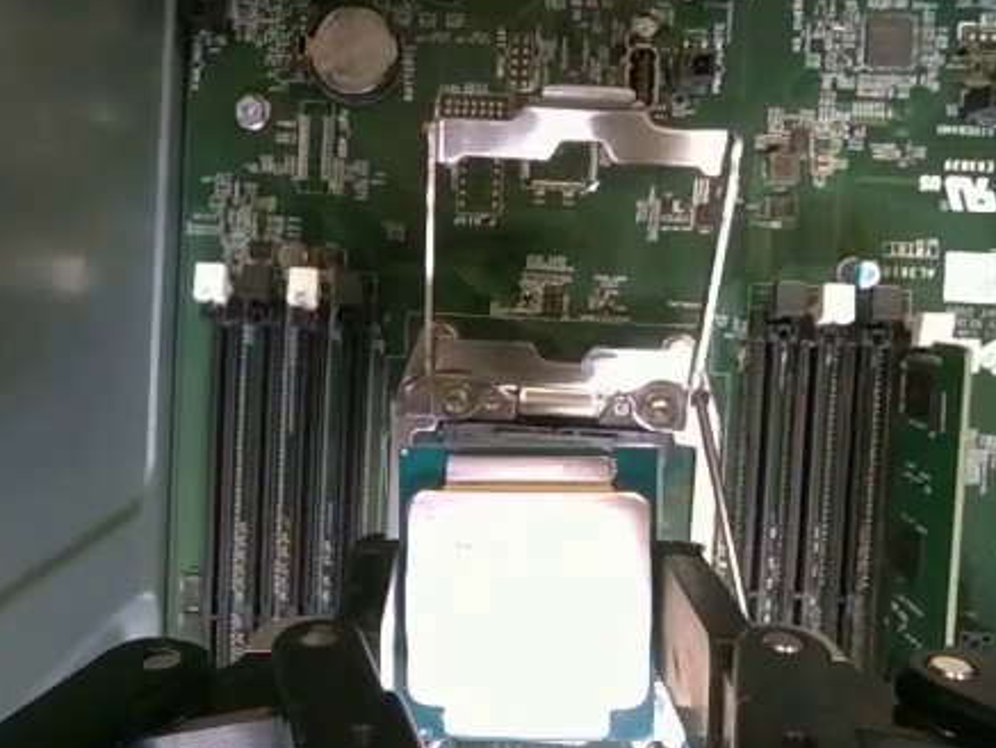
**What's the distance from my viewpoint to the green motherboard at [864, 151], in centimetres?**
About 20.5 centimetres.

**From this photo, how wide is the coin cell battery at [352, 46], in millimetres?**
21 millimetres

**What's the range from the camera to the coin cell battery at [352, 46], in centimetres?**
The camera is 20.4 centimetres from the coin cell battery at [352, 46].

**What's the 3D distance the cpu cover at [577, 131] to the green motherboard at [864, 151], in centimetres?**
~7.6 centimetres

